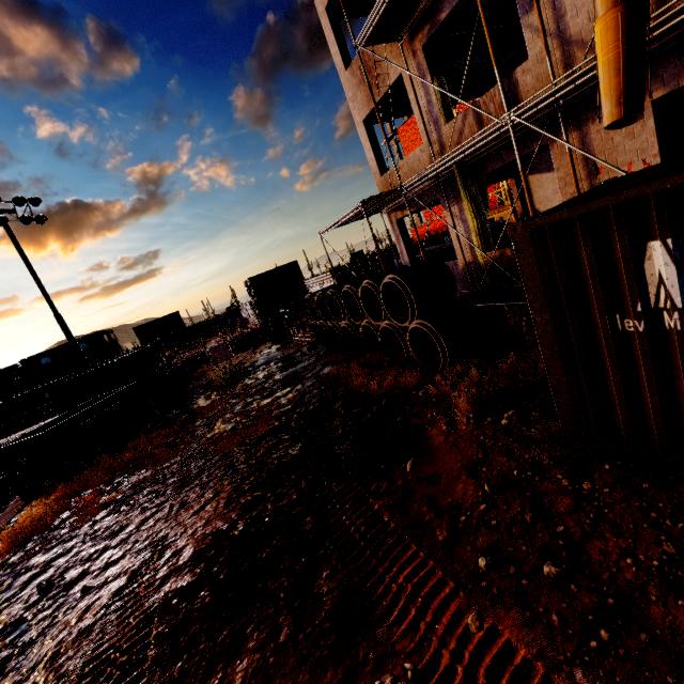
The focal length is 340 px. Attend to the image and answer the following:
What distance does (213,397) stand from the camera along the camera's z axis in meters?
13.7

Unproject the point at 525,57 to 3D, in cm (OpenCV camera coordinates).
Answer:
(796, -1238, 1486)

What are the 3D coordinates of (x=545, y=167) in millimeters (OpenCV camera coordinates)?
(9544, -8191, 16031)

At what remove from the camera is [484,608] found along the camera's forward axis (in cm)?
271

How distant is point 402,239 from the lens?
14.6 m

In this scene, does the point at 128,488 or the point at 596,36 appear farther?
the point at 128,488

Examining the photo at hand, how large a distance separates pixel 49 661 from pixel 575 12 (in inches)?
509

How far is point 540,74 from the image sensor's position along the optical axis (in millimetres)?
7566

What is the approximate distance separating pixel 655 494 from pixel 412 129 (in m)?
46.9

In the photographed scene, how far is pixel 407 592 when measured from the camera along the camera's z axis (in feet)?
10.1

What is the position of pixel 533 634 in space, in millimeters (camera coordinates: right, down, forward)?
(1355, 2065, 2416)

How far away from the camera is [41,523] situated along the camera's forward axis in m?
7.19

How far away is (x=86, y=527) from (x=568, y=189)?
12679 millimetres

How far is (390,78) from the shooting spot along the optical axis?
1138 cm

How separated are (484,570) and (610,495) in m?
1.40

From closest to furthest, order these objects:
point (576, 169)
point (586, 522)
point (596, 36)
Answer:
point (586, 522), point (596, 36), point (576, 169)

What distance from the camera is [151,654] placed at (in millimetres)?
3385

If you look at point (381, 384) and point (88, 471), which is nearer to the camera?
point (381, 384)

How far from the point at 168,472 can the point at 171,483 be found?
872mm

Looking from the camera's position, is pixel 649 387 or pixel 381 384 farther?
pixel 381 384

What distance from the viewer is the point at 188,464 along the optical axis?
786 centimetres

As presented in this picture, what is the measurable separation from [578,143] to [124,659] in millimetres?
11220

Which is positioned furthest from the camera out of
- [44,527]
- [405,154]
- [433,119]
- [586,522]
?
[405,154]
